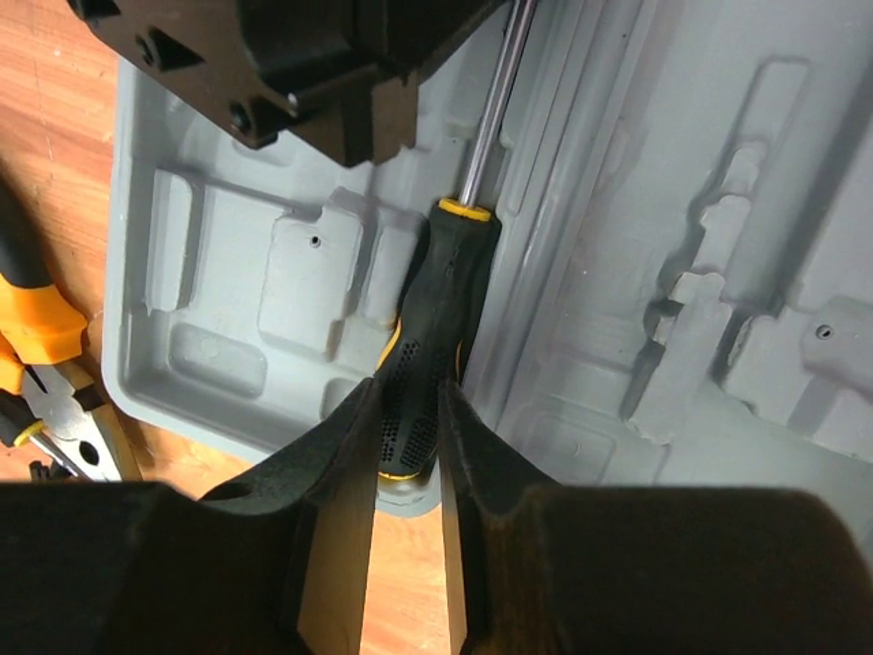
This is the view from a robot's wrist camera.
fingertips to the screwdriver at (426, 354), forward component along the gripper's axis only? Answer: Still 0.5 centimeters.
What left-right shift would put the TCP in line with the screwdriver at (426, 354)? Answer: My estimate is 0.5 centimeters right.
